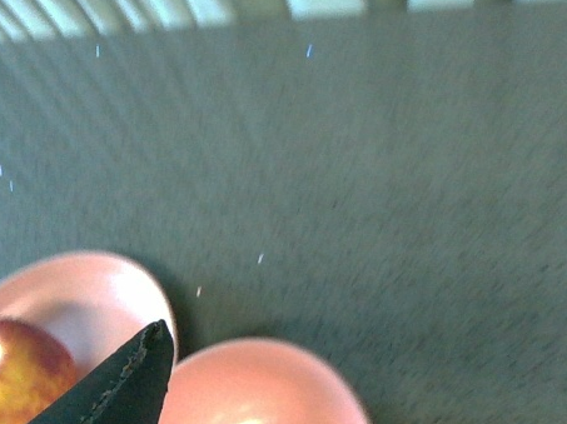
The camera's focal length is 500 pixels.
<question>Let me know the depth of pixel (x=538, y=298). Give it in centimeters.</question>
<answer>The depth is 28.0 centimeters.</answer>
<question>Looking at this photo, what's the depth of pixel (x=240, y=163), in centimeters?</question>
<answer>The camera is 42.1 centimeters from pixel (x=240, y=163).</answer>
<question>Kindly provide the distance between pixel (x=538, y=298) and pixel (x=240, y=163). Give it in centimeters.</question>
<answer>~24.9 centimeters</answer>
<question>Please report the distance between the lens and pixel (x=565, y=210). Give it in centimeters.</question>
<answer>30.5 centimeters or so.</answer>
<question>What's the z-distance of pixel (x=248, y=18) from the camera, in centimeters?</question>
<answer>That's 54.2 centimeters.</answer>
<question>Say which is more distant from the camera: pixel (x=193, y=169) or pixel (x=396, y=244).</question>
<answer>It would be pixel (x=193, y=169).</answer>
